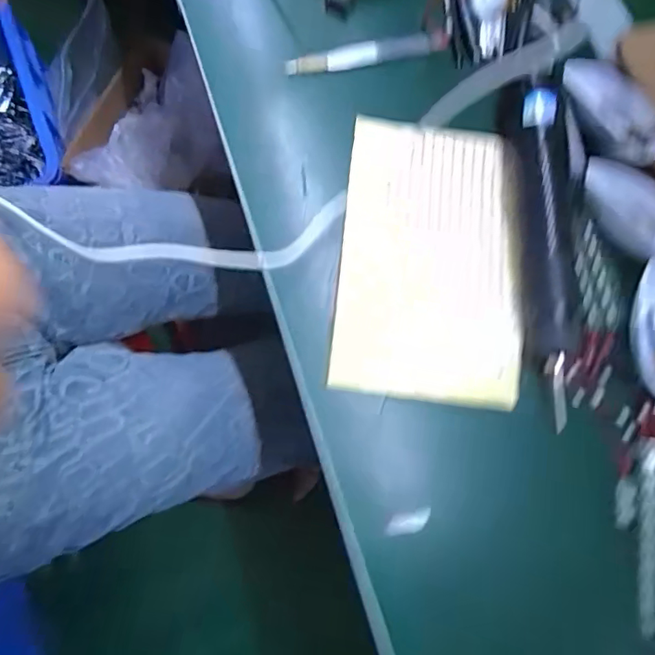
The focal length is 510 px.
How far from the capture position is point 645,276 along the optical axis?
34.3cm

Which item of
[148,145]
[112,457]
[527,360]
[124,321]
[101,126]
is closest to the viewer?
[527,360]

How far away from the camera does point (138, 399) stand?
46.4 cm

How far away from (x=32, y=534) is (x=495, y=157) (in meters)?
0.457

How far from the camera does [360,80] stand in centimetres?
36.4

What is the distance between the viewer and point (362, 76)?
36.4 cm

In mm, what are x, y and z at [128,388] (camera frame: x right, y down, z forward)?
(-181, 53, 468)

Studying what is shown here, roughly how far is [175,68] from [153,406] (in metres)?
0.569

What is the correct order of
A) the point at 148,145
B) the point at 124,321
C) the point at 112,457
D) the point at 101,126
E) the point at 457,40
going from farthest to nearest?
the point at 101,126 → the point at 148,145 → the point at 124,321 → the point at 112,457 → the point at 457,40

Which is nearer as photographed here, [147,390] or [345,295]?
[345,295]

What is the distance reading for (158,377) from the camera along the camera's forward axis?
48.9 cm

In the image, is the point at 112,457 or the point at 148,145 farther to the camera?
the point at 148,145

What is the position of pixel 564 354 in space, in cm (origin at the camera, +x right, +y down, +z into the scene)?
(14.6, 1.5, 32.5)

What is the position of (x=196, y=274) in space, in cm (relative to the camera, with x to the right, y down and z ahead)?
(-12.9, -5.3, 49.7)

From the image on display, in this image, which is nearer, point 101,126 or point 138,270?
point 138,270

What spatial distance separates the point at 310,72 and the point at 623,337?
0.936 ft

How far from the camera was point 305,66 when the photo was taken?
14.25 inches

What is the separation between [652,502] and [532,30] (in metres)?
0.336

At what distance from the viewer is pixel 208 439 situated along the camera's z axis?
470 millimetres

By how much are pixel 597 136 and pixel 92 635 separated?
130.0 cm

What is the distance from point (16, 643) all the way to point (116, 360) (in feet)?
3.111

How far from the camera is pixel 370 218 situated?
355mm

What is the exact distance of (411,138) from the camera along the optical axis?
35.8 cm
